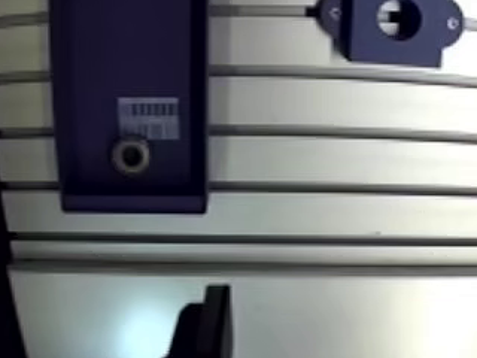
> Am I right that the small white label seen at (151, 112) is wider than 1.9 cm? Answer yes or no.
yes
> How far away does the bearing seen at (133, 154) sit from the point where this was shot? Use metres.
approx. 0.468 m
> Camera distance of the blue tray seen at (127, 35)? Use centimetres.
approx. 42.9 cm
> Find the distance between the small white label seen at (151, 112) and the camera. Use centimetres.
approx. 45.6 cm
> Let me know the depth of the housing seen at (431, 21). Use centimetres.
approx. 41.3 cm
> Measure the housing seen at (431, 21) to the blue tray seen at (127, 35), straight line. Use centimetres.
approx. 24.0 cm
